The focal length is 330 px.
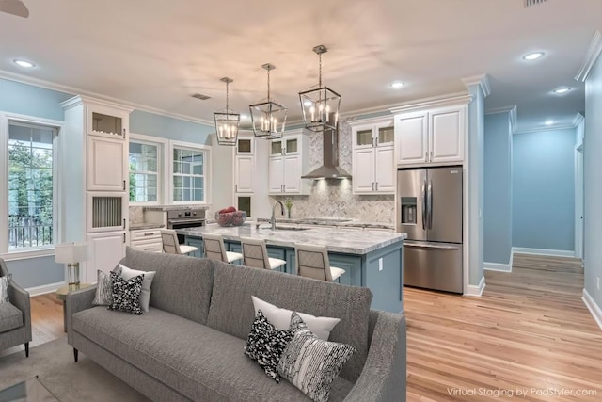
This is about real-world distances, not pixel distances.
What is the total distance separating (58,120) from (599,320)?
288 inches

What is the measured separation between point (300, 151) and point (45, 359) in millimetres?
4878

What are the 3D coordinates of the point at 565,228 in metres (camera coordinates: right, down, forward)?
(5.88, 0.61, 7.39)

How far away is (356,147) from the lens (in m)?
5.79

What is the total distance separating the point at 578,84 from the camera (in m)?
4.72

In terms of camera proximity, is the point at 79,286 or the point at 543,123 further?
the point at 543,123

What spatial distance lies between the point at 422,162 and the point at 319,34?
8.55 ft

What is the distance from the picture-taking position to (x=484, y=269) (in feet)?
20.5

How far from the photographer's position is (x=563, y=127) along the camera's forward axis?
7.39 m

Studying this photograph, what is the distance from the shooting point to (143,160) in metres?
6.01

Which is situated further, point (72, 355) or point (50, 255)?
point (50, 255)

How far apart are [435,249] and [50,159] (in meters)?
5.80

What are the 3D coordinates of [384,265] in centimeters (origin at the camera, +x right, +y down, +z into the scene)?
(85, 65, 341)

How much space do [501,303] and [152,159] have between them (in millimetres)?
6039

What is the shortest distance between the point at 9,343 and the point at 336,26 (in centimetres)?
386

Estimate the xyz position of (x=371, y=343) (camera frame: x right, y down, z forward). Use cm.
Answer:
(36, 72, 169)

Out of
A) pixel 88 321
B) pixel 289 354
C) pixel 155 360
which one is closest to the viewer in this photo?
pixel 289 354

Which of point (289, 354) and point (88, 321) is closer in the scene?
point (289, 354)

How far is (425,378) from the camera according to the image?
252cm

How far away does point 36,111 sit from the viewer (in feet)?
15.1

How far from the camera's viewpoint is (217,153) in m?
6.99

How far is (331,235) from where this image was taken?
3.65m

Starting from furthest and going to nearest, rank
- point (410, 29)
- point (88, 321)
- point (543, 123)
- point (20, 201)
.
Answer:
point (543, 123) → point (20, 201) → point (410, 29) → point (88, 321)
